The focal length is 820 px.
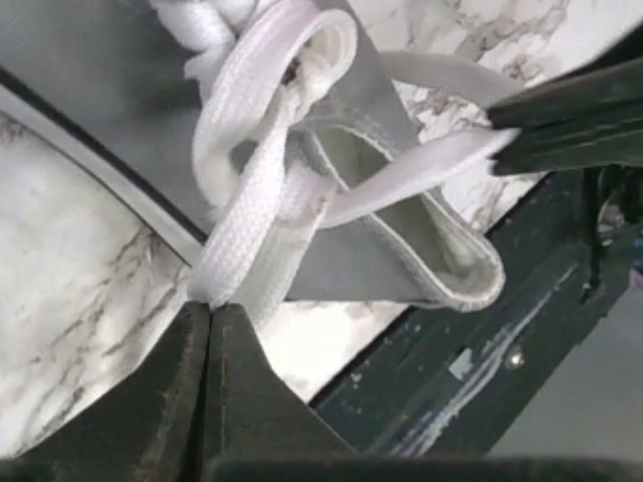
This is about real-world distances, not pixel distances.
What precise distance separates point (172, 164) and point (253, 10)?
5.4 centimetres

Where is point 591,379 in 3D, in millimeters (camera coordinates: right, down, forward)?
(164, 85, 520)

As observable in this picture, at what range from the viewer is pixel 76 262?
0.206 metres

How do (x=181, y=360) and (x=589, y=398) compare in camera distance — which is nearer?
(x=181, y=360)

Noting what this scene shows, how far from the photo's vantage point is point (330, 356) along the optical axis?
0.305 meters

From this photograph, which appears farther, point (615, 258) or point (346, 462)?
point (615, 258)

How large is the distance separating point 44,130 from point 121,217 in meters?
0.047

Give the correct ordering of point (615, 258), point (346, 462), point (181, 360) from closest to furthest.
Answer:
point (346, 462) → point (181, 360) → point (615, 258)

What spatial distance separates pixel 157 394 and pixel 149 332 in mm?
140

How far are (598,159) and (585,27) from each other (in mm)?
259

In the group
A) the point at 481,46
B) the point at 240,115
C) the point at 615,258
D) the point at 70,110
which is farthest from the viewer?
the point at 615,258

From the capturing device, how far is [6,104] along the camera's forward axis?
0.161 meters

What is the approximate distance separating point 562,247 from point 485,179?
0.325 ft

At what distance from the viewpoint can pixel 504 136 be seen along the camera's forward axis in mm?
157

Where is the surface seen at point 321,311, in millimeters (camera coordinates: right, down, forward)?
(-1, 25, 294)

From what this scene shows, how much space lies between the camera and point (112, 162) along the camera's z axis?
0.178 metres

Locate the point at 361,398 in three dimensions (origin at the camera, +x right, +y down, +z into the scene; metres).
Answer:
(0.015, 0.062, 0.330)

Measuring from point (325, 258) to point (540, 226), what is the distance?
0.731ft

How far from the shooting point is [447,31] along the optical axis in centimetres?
30.4

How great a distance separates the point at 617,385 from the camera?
0.562m

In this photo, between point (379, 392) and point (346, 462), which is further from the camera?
point (379, 392)

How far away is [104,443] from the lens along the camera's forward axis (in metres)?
0.081

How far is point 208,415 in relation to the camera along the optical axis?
9.3 centimetres
